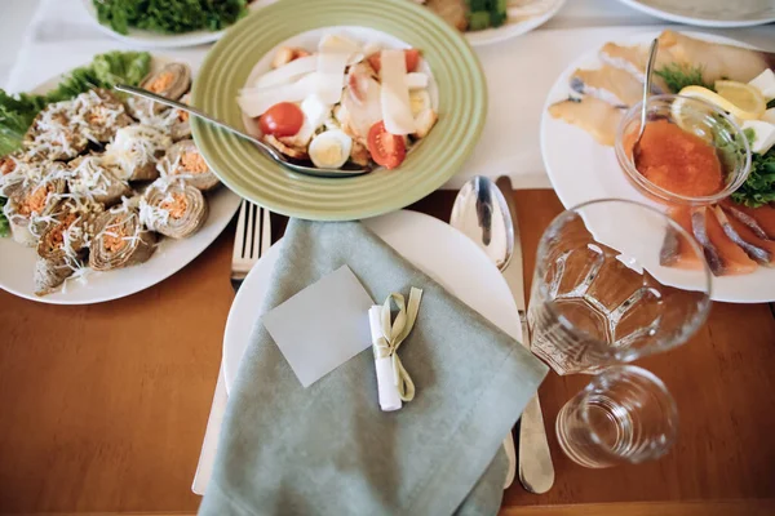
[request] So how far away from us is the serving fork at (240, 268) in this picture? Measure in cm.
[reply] Looks like 49.4 cm.
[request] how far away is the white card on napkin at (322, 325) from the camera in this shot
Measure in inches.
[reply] Roughly 17.4 in.
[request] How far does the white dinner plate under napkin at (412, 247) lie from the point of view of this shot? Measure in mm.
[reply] I'd estimate 486 mm.
